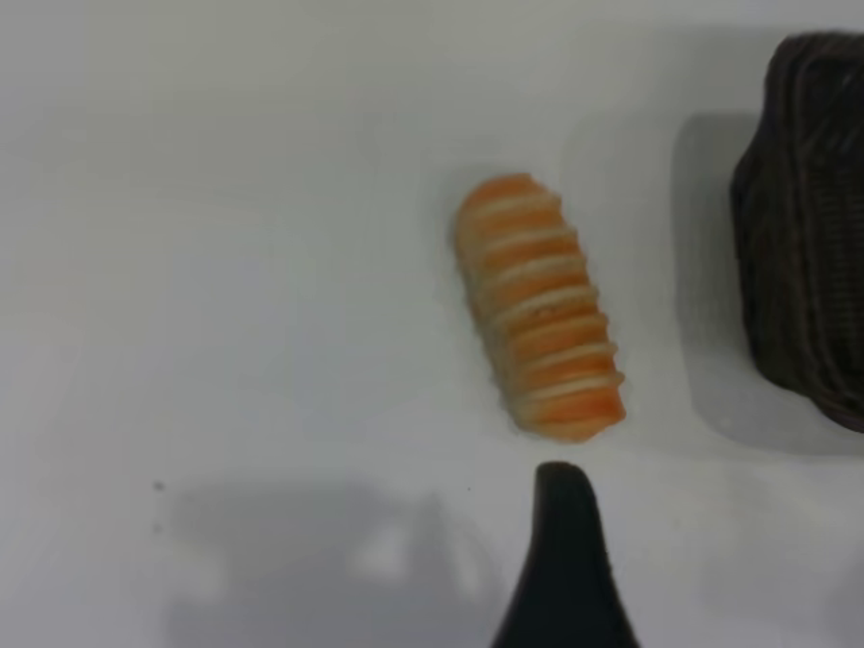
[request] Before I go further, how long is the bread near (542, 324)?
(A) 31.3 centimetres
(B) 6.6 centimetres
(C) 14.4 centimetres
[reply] (C) 14.4 centimetres
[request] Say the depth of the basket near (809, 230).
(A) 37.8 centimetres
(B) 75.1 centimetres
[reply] (A) 37.8 centimetres
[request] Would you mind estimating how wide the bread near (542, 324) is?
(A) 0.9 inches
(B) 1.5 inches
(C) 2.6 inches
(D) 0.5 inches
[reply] (C) 2.6 inches
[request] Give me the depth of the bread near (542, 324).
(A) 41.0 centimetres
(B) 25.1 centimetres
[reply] (A) 41.0 centimetres
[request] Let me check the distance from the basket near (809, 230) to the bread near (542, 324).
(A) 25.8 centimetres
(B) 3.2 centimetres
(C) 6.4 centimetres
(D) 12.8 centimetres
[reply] (D) 12.8 centimetres
